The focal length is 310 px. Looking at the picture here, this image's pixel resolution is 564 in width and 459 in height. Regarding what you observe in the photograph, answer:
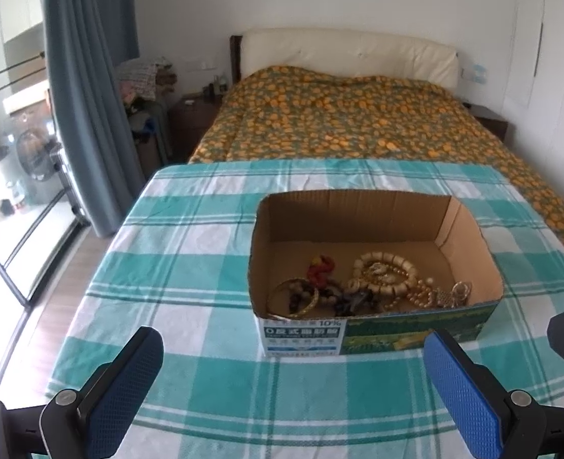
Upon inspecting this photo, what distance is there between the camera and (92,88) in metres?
1.331

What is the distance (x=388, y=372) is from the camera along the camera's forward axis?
311 mm

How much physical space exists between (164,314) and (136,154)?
5.744 feet

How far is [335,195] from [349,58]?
1.944 m

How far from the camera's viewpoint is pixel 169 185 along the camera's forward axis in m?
0.648

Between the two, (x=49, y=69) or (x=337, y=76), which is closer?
(x=49, y=69)

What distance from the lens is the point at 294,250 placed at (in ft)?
1.532

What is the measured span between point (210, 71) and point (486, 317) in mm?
2455

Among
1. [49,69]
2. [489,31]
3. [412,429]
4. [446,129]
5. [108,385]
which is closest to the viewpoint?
[108,385]

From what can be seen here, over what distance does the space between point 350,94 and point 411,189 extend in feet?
4.933

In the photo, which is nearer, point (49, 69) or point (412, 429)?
point (412, 429)

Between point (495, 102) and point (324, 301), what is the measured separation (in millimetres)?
2890

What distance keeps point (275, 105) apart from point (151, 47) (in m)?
1.240

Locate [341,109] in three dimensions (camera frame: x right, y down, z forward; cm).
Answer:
(35.8, -73.6, 180.5)

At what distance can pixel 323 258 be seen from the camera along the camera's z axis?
1.448ft

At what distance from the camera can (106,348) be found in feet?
1.112

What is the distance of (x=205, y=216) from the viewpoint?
55.2 centimetres

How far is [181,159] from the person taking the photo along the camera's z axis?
7.802 feet

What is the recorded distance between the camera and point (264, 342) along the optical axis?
316mm

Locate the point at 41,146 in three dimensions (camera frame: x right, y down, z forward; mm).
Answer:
(-1662, -588, 1637)

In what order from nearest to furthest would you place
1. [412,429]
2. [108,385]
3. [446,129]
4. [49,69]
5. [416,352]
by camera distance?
[108,385] < [412,429] < [416,352] < [49,69] < [446,129]

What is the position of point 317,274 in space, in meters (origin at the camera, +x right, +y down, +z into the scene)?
(0.046, 0.058, 0.400)
